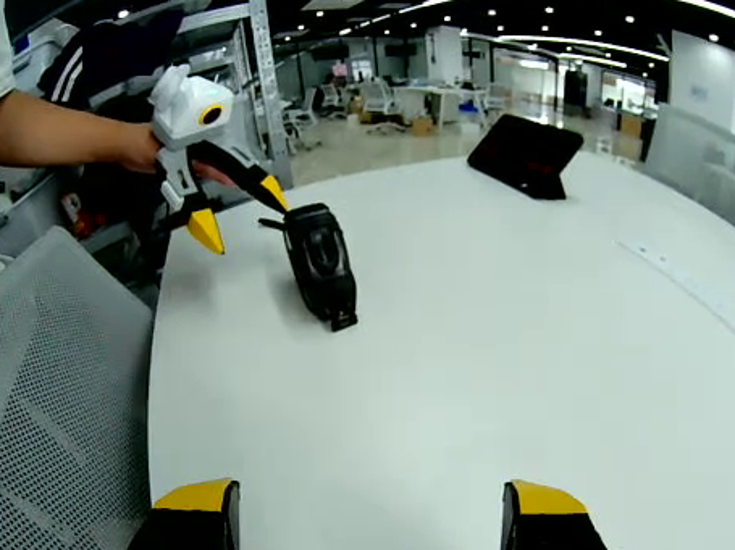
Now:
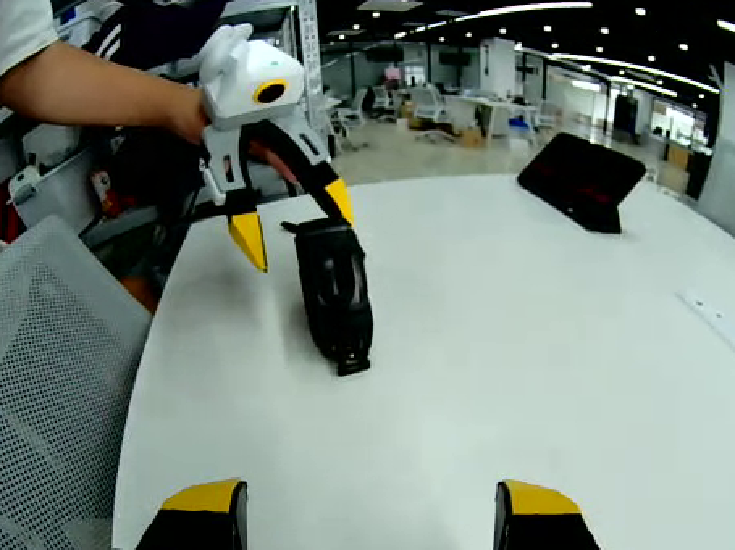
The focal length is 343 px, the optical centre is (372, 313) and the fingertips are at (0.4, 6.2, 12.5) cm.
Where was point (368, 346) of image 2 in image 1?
[354, 305]
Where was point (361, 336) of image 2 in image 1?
[347, 297]
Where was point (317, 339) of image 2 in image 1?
[309, 304]
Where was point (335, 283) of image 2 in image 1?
[323, 253]
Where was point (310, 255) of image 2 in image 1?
[299, 235]
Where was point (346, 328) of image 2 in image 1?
[334, 291]
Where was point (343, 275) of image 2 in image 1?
[329, 247]
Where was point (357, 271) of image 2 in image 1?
[339, 244]
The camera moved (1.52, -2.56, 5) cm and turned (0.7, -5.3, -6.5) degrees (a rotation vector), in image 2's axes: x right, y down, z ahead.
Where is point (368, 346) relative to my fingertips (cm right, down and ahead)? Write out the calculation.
In image 1: (354, 305)
Lens distortion: small
With the camera's turn undone = (354, 305) rotated by (-0.7, 5.3, 6.5) degrees = (386, 309)
Shift in y = 309 - 346 = -37 px
Pixels from centre = 309 - 313 = -4 px
Depth = (focal length * move down - pixels from centre * move ahead) / shift = (343 * (-2.56) - (-4) * 5) / (-37) = (-878.08 - (-20)) / (-37) = -858.08 / (-37) = 23.2 cm
Right of the camera = (x - centre x) * depth / focal length = (368 - 372) * 23.2 / 343 = -0.3 cm
Down from the camera = (y - centre y) * depth / focal length = (346 - 313) * 23.2 / 343 = 2.2 cm
Offset = (right, down, depth) - fingertips = (-0.3, 2.2, 23.2) - (0.4, 6.2, 12.5) = (-0.7, -4.0, 10.7) cm
If I closed now, would that point be between the fingertips? no
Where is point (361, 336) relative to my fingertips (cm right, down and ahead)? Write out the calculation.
In image 1: (347, 297)
Lens distortion: small
With the camera's turn undone = (347, 297) rotated by (-0.7, 5.3, 6.5) degrees = (380, 300)
Shift in y = 300 - 336 = -36 px
Pixels from centre = 300 - 313 = -13 px
Depth = (focal length * move down - pixels from centre * move ahead) / shift = (343 * (-2.56) - (-13) * 5) / (-36) = (-878.08 - (-65)) / (-36) = -813.08 / (-36) = 22.6 cm
Right of the camera = (x - centre x) * depth / focal length = (361 - 372) * 22.6 / 343 = -0.7 cm
Down from the camera = (y - centre y) * depth / focal length = (336 - 313) * 22.6 / 343 = 1.5 cm
Offset = (right, down, depth) - fingertips = (-0.7, 1.5, 22.6) - (0.4, 6.2, 12.5) = (-1.1, -4.7, 10.1) cm
If I closed now, would that point be between the fingertips? no
